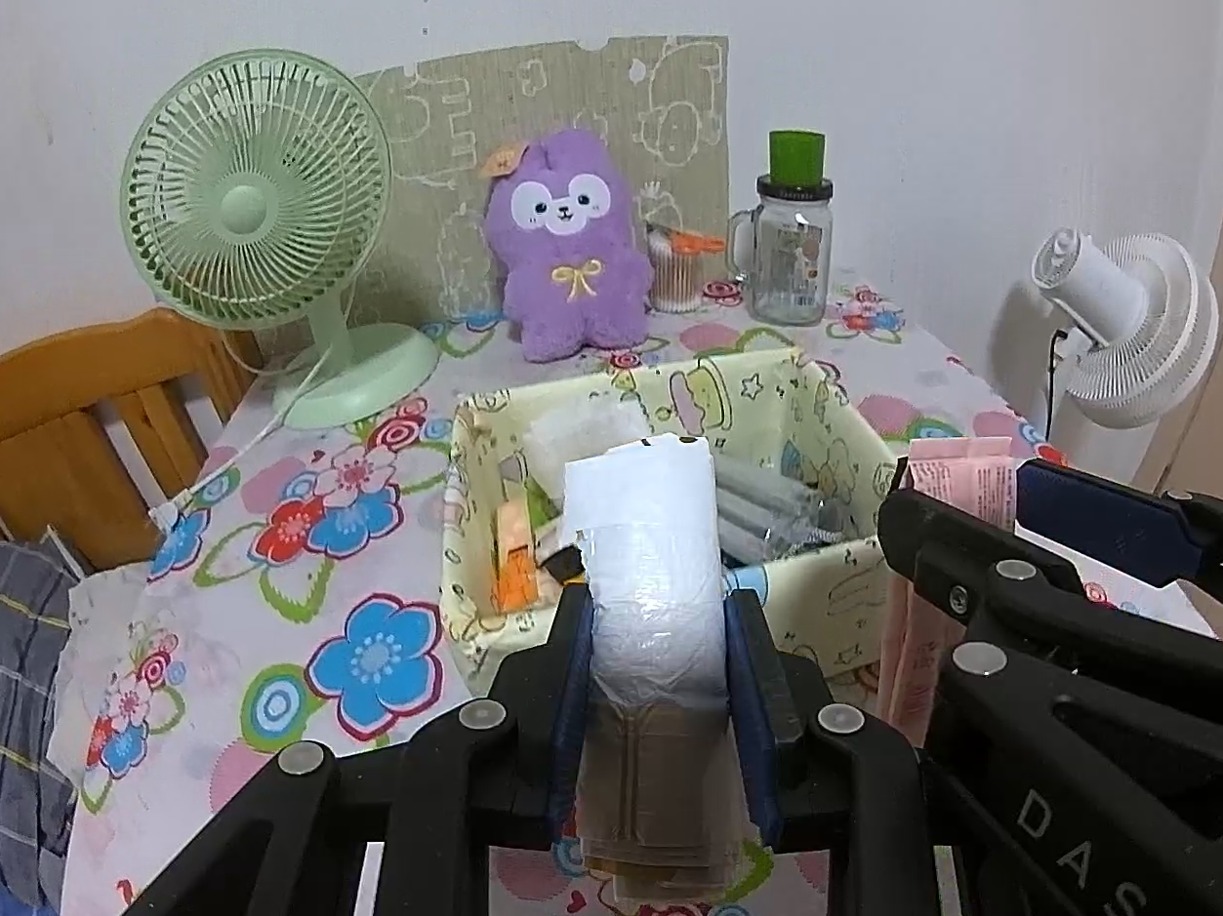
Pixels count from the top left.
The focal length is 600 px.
Q1. Is the purple plush toy's width under 5 centimeters? Yes or no?
A1. no

Q2. what is distance of the purple plush toy to the camera
Measure in cm.
A2. That's 49.8 centimeters.

Q3. camera to the green desk fan distance pls
Measure in cm.
A3. 31.2 centimeters or so.

